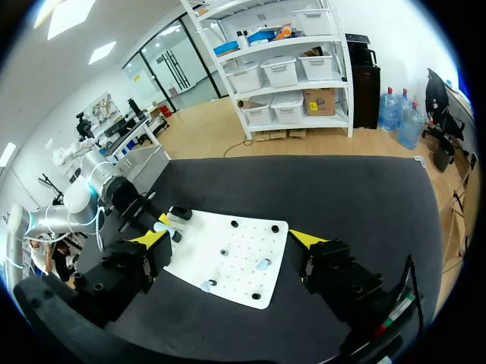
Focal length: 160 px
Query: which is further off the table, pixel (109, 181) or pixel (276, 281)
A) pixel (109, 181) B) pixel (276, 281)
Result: A
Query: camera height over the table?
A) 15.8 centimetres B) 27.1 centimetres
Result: B
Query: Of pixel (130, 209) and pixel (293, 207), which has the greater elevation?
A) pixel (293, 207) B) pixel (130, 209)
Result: B
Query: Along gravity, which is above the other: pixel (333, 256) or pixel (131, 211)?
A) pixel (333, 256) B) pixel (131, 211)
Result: A
